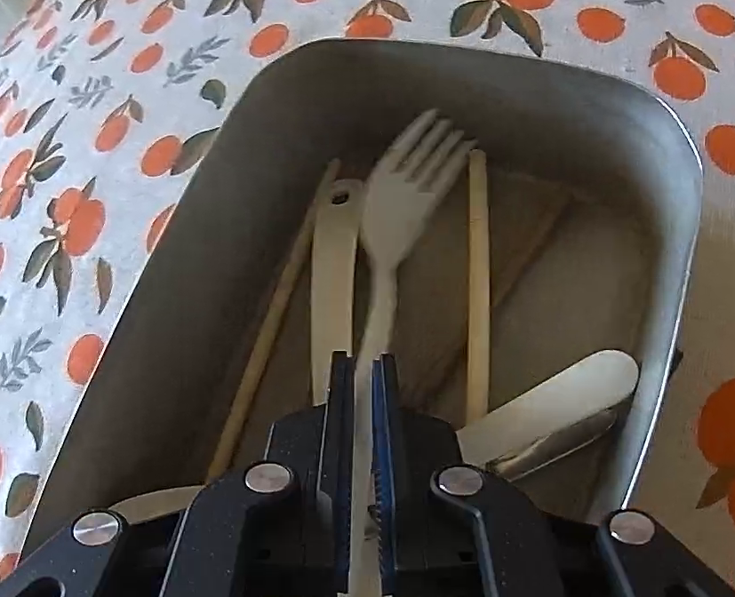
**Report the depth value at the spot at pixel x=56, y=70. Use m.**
0.288 meters

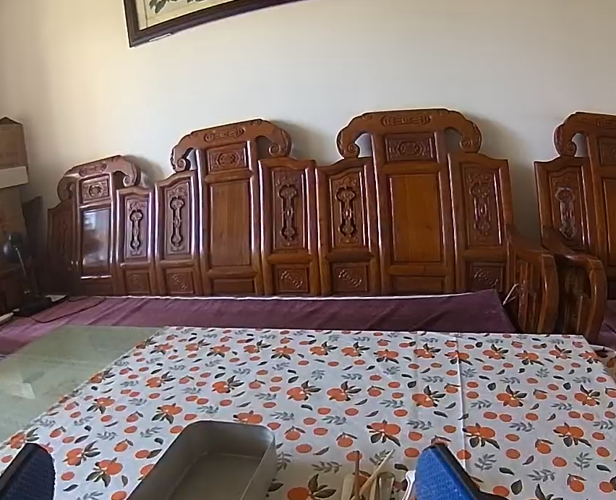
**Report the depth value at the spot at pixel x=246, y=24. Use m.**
1.671 meters

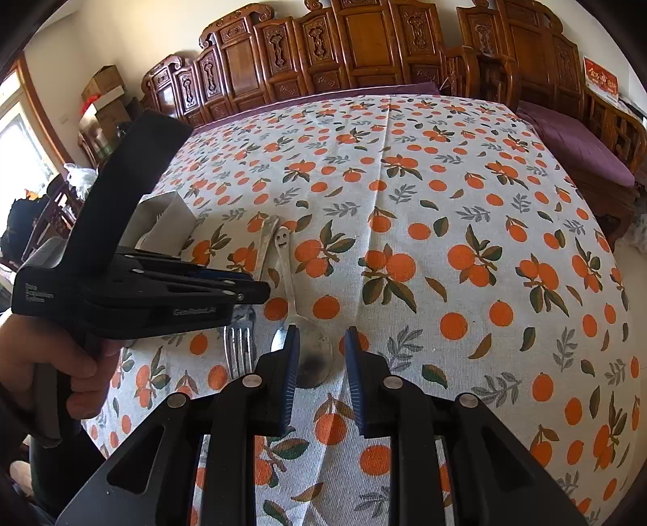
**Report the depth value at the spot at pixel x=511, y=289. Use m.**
0.158 meters

